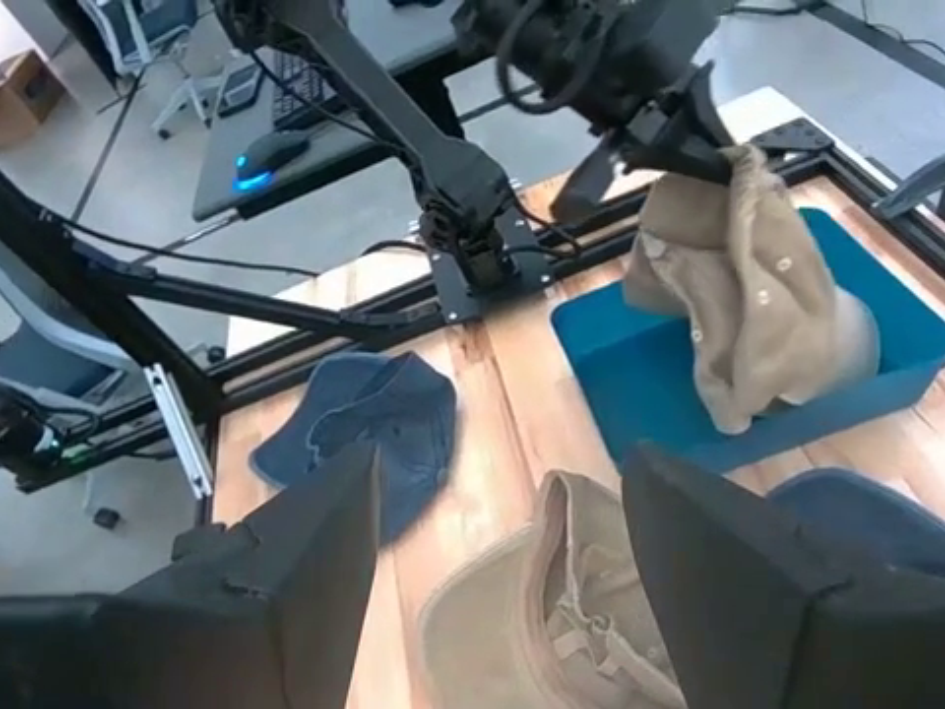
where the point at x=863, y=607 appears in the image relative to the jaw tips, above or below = below
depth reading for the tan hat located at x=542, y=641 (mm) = 470
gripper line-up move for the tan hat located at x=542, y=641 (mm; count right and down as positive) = [58, 305]
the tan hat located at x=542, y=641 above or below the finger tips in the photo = below
